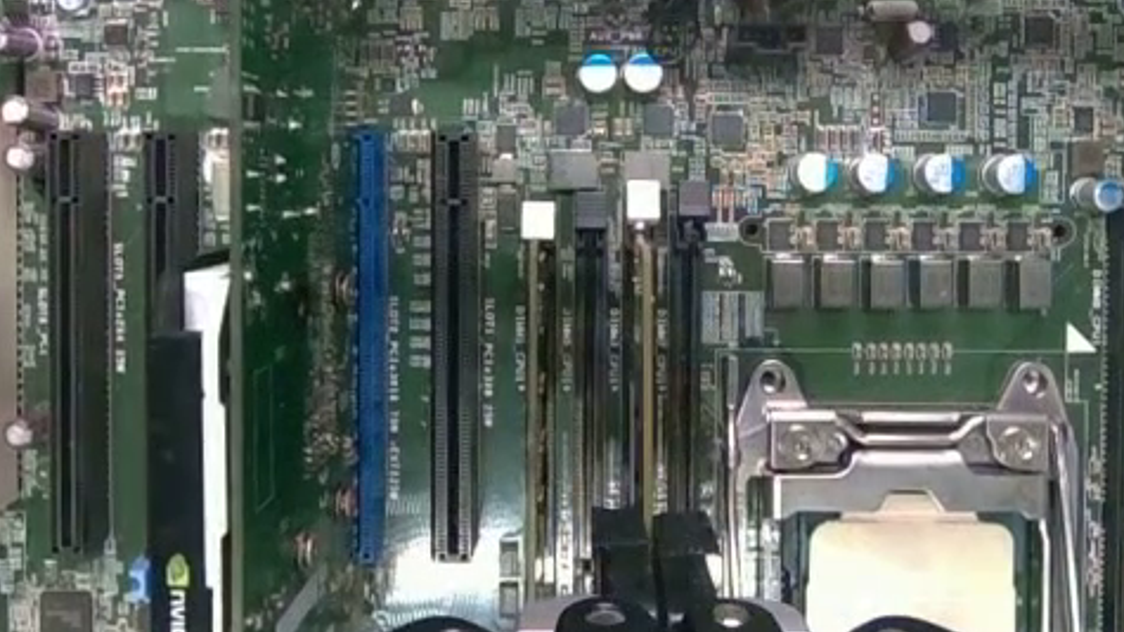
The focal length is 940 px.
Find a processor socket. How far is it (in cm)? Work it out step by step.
Location: (914, 557)
Opposite edges: (730, 518), (1080, 522)
Size in the image = sqrt((1080 - 730)^2 + (522 - 518)^2) = 350 px
Real size ≈ 7.4 cm
Depth = focal length * real size / size in the image = 940 * 7.4 / 350 = 19.9 cm
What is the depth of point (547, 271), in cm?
20.0
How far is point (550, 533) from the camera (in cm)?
20.1
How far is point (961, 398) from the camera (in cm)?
20.1
